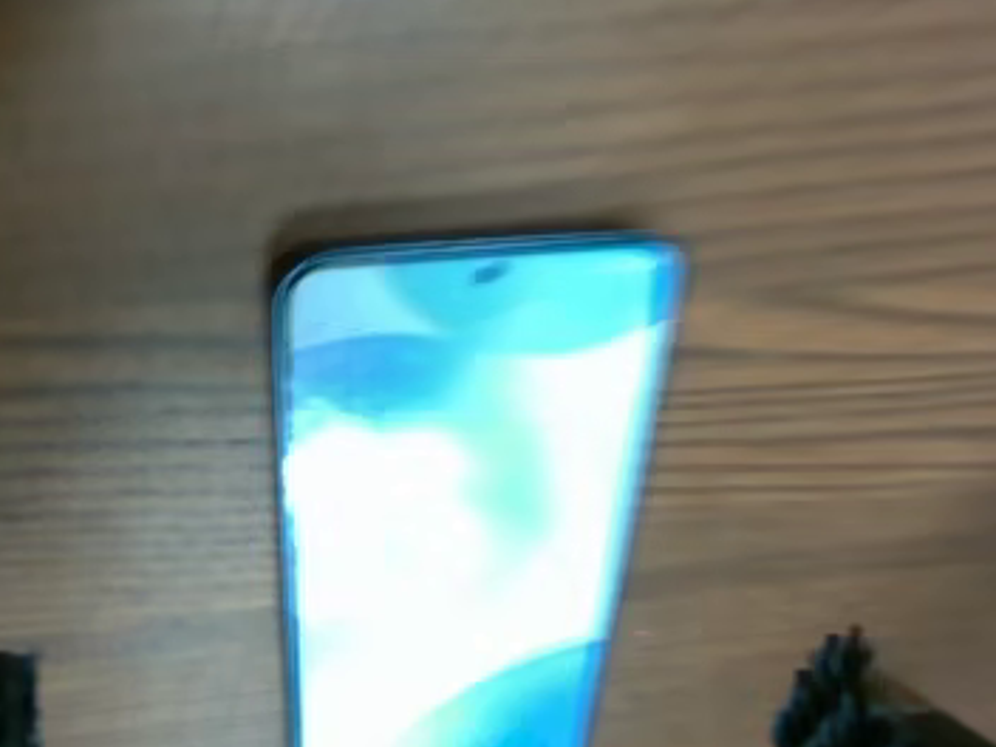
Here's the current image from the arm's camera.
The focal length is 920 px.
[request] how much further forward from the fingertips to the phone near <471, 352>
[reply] approximately 8.5 cm
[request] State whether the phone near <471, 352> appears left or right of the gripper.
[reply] right
